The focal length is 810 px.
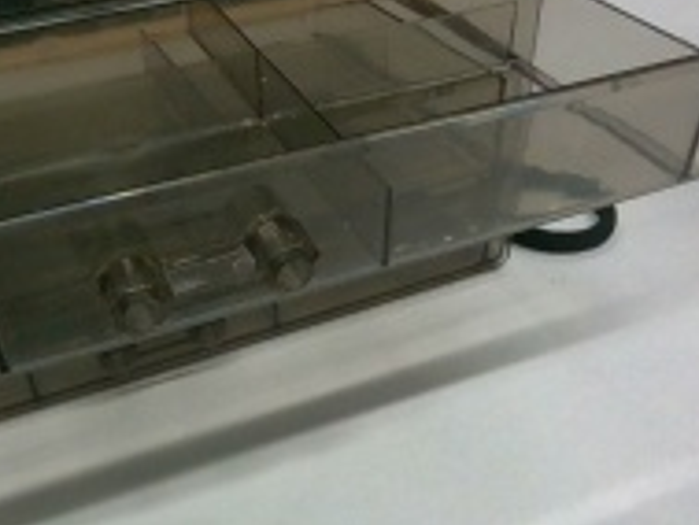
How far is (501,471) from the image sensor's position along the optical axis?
0.204m

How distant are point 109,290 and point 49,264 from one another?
0.010 meters

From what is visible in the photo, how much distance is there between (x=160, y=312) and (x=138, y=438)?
9.4 cm

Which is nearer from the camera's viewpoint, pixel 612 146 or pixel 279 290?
pixel 279 290

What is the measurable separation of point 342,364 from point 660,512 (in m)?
0.089

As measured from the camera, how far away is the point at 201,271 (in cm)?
13.5

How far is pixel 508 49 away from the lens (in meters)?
0.224

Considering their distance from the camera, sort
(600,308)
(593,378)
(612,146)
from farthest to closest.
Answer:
(600,308) > (593,378) > (612,146)

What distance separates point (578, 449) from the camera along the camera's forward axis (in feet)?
0.690

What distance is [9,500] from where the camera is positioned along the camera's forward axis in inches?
7.61

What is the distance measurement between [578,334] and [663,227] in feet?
0.230

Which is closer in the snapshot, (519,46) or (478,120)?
(478,120)

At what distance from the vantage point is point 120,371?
225 mm

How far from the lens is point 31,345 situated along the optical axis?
13.1 cm

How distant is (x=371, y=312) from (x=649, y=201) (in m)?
0.120

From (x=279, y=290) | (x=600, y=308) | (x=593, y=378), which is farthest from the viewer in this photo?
(x=600, y=308)

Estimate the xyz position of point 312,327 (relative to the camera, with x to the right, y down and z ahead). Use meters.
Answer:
(-0.012, 0.020, 0.247)

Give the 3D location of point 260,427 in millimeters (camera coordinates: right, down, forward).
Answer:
(-24, 44, 215)

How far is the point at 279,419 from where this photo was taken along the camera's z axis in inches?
8.52

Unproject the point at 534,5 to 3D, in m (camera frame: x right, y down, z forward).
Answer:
(0.047, -0.067, 0.215)

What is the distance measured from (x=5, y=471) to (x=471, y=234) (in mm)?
134

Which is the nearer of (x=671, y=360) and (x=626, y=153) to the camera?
(x=626, y=153)

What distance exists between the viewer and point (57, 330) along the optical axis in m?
0.131
